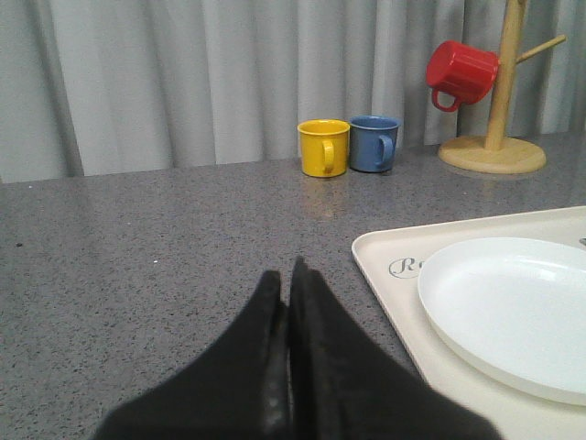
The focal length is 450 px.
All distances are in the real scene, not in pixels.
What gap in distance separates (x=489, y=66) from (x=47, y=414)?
2.007 feet

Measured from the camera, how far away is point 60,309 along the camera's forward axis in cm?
38.9

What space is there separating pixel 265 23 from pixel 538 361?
1.809 feet

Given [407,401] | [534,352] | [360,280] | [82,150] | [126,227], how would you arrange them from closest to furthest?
[407,401] → [534,352] → [360,280] → [126,227] → [82,150]

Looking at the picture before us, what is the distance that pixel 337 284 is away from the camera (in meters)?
0.409

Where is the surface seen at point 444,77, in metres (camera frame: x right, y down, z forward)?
(0.204, -0.165, 0.611)

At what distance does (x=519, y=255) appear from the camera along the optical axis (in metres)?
0.419

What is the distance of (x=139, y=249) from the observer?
18.80 inches

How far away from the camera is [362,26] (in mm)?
686

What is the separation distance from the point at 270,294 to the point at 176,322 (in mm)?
288

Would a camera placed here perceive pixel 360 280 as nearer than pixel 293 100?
Yes

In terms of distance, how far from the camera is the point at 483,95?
2.035 ft

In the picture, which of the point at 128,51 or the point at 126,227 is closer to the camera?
the point at 126,227

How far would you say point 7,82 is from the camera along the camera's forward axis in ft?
2.038

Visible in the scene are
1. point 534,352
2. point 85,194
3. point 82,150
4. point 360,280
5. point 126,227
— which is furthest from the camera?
point 82,150

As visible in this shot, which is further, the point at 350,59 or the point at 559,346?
the point at 350,59

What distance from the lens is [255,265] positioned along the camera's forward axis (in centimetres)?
44.2

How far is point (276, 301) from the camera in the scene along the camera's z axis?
4.02 inches

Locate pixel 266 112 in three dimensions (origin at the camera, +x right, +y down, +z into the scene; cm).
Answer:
(-4.3, -13.9, 71.5)

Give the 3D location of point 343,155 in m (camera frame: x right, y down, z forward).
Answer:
(0.073, -0.064, 0.651)

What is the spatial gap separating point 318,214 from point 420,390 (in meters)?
0.480

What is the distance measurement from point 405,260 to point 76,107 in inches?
19.90

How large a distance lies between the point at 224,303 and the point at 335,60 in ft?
1.456
